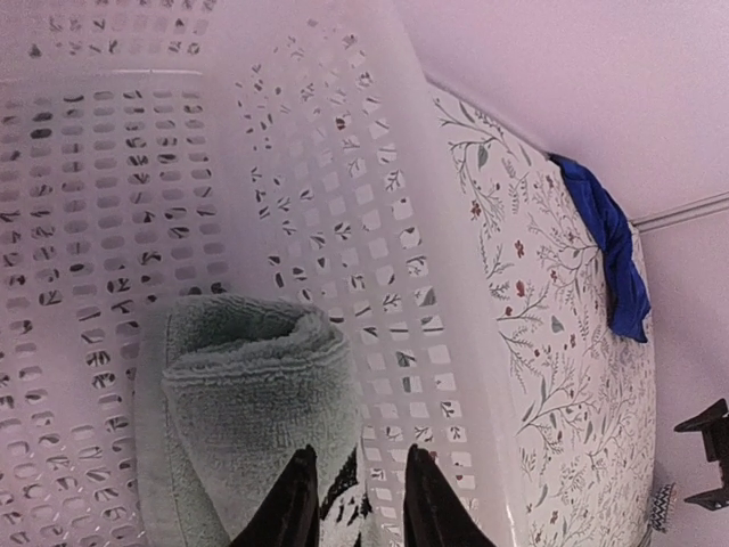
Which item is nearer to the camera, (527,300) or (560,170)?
(527,300)

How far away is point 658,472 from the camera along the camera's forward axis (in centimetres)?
61.4

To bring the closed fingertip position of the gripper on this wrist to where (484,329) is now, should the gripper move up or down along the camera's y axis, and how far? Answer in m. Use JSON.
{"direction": "up", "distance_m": 0.031}

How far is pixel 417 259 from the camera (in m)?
0.13

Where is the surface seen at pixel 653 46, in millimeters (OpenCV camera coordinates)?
(285, -216, 261)

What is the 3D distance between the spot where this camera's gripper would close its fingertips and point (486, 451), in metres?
0.05

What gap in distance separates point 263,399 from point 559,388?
0.36 m

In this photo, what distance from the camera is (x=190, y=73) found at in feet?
0.60

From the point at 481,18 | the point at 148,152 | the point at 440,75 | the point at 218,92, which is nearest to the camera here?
the point at 148,152

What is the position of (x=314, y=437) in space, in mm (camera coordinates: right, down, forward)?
(-14, 51, 108)

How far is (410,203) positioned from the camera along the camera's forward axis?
0.418 feet

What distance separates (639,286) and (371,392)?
2.073ft

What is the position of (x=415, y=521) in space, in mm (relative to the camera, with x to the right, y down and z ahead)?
(12, 57, 74)

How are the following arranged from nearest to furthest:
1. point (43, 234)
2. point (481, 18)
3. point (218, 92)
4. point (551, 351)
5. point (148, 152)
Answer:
1. point (43, 234)
2. point (148, 152)
3. point (218, 92)
4. point (481, 18)
5. point (551, 351)

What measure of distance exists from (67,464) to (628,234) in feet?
2.15

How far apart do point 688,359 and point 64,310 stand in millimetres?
988

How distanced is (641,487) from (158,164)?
35.32 inches

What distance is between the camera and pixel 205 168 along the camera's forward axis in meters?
0.18

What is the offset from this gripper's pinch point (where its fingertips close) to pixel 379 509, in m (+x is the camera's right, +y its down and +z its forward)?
(0.008, 0.054, 0.053)

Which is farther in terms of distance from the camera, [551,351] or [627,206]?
[627,206]

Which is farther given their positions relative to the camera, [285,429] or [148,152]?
[148,152]

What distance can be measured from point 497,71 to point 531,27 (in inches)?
2.50

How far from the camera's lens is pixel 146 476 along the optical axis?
0.416ft

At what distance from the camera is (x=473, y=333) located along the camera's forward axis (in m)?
0.12

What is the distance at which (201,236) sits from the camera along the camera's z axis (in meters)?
0.18

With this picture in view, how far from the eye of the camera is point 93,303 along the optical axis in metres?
0.14

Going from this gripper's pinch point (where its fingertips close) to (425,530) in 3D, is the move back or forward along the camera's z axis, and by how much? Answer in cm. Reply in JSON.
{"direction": "back", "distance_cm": 2.8}
